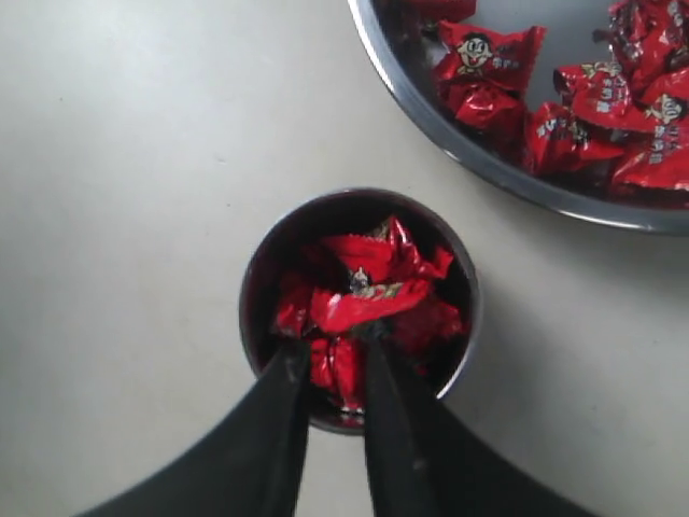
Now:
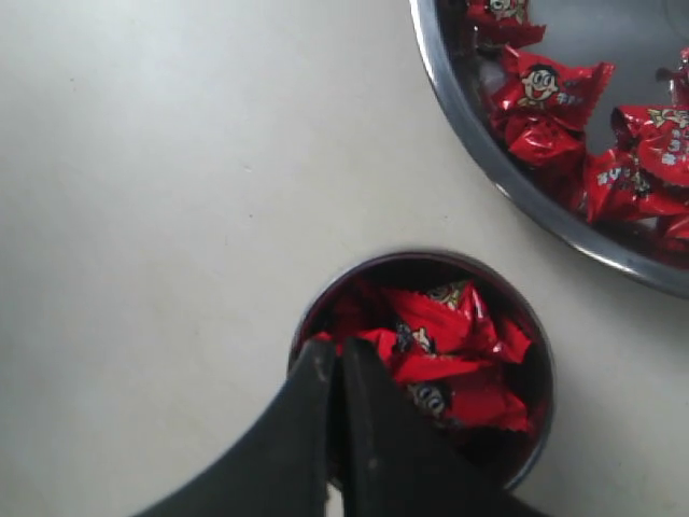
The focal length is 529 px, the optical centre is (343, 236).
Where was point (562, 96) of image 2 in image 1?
[497, 61]
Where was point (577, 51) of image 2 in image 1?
[515, 22]
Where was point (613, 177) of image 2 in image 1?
[549, 128]
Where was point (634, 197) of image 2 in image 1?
[574, 146]
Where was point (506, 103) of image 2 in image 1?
[448, 75]
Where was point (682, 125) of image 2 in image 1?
[612, 74]
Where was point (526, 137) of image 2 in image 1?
[469, 102]
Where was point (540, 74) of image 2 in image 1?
[474, 42]
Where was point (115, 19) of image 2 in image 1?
[96, 43]
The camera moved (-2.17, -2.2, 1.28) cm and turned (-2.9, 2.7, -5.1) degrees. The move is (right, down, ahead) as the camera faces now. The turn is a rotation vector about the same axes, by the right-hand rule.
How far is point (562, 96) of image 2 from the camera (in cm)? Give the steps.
In image 1: (497, 61)
Lens distortion: small
With the camera's turn undone = (497, 61) rotated by (2.9, -2.7, 5.1) degrees = (489, 47)
Shift in x = 489 − 562 = -73 px
Pixels from centre = 489 − 343 = 146 px
Depth = (focal length × move right − pixels from centre × move ahead) ÷ shift = (529 × (-2.17) − 146 × 1.28) ÷ (-73) = (-1147.93 − 186.88) ÷ (-73) = -1334.81 ÷ (-73) = 18.3 cm
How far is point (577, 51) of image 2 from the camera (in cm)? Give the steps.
In image 1: (515, 22)
Lens distortion: small
With the camera's turn undone = (515, 22) rotated by (2.9, -2.7, 5.1) degrees = (511, 9)
Shift in x = 511 − 577 = -66 px
Pixels from centre = 511 − 343 = 168 px
Depth = (focal length × move right − pixels from centre × move ahead) ÷ shift = (529 × (-2.17) − 168 × 1.28) ÷ (-66) = (-1147.93 − 215.04) ÷ (-66) = -1362.97 ÷ (-66) = 20.7 cm
